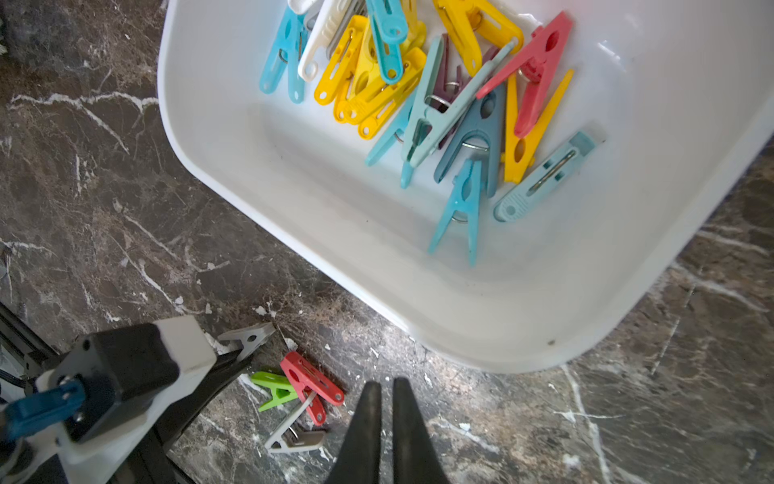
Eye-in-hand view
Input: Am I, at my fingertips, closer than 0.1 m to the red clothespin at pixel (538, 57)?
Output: No
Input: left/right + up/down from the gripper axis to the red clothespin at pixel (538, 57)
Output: 0.071 m right, 0.103 m up
